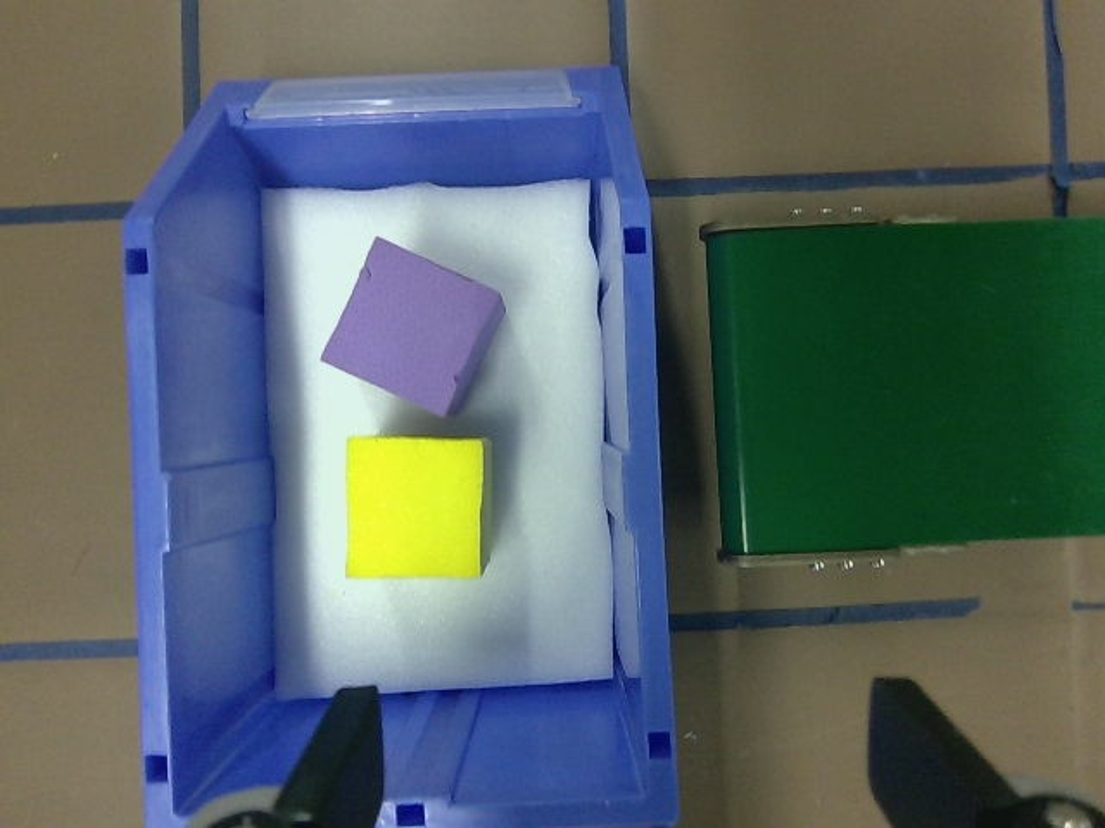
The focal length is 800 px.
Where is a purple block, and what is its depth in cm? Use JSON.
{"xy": [411, 326], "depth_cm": 35.3}
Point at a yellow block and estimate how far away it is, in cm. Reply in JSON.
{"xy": [416, 509], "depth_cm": 34.8}
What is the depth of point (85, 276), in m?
0.44
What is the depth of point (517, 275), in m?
0.41
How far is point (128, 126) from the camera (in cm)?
43.9
